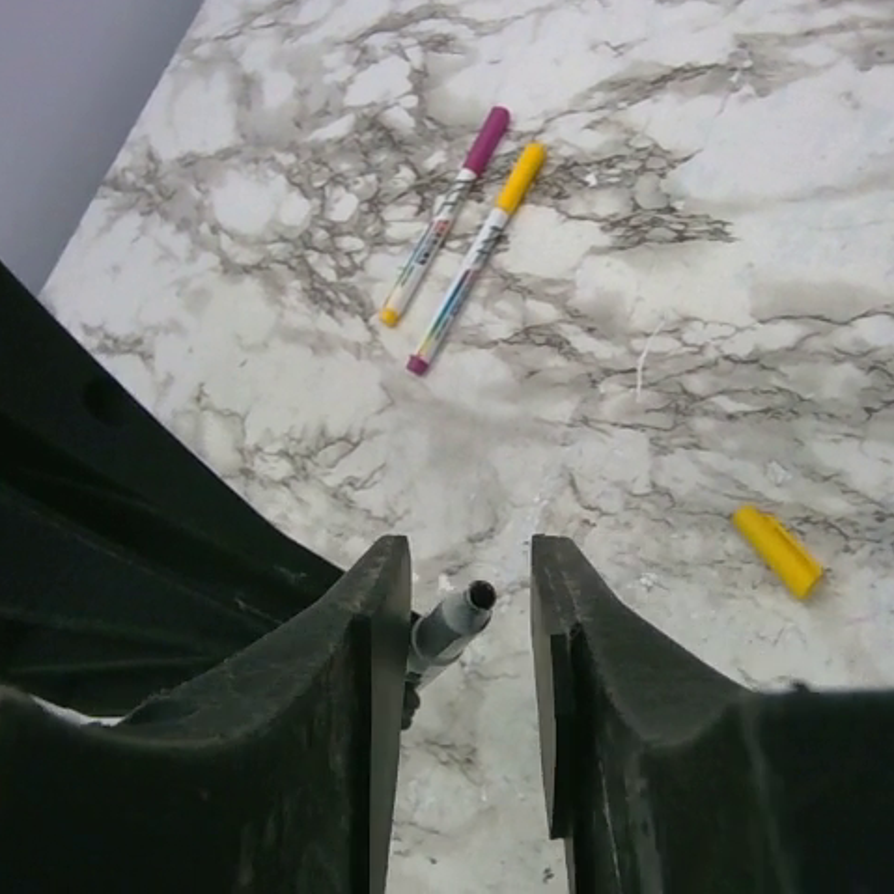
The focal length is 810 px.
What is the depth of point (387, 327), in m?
0.46
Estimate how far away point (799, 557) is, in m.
0.31
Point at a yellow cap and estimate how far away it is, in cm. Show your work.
Position in the image: (530, 161)
Edge pixels: (504, 208), (539, 145)
Span in the image = sqrt((539 - 504)^2 + (208 - 145)^2) = 72 px
True span: about 4.0 cm
Depth = focal length * true span / span in the image = 810 * 4.0 / 72 = 45.0 cm
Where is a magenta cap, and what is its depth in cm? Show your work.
Position in the image: (497, 120)
Edge pixels: (471, 171), (504, 108)
Span in the image = sqrt((504 - 471)^2 + (171 - 108)^2) = 71 px
True span: about 4.1 cm
Depth = focal length * true span / span in the image = 810 * 4.1 / 71 = 46.8 cm
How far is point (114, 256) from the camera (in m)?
0.62
